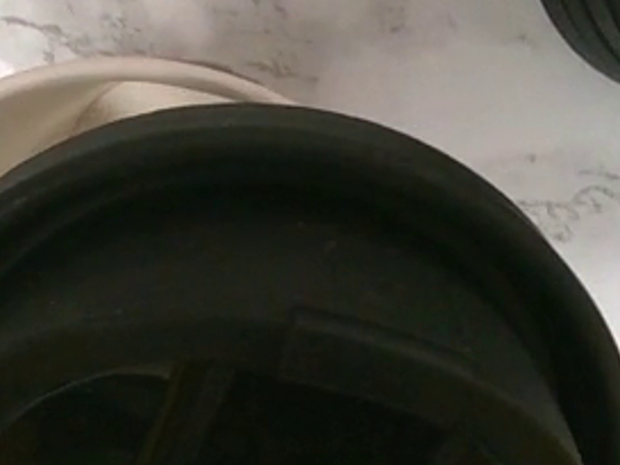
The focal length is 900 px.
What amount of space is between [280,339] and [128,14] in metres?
0.158

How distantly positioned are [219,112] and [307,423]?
0.100 ft

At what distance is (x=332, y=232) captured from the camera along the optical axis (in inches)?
3.30

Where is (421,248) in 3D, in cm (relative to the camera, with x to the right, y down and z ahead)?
(1.1, 0.1, 8.8)

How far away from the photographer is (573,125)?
0.745ft

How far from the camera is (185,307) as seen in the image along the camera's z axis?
0.236ft

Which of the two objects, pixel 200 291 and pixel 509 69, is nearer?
pixel 200 291

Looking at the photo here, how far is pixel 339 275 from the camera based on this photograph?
78 mm

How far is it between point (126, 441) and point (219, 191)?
0.025m

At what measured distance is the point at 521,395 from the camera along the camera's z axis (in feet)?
0.258

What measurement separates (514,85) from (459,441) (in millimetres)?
158

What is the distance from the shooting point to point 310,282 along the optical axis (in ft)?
0.251

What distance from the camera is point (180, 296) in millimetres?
73

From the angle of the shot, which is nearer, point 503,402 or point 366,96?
point 503,402

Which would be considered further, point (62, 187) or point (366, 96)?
point (366, 96)

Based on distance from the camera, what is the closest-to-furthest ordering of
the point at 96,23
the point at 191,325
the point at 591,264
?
the point at 191,325, the point at 96,23, the point at 591,264

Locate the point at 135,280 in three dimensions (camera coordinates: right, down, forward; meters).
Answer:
(-0.015, 0.004, 0.076)

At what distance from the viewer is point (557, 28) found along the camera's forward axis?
8.63 inches

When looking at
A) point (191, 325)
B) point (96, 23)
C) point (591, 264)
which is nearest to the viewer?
point (191, 325)

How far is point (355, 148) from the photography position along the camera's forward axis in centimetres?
8.5

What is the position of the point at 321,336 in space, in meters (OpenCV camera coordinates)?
(0.001, 0.008, 0.072)

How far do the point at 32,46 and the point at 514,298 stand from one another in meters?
0.158
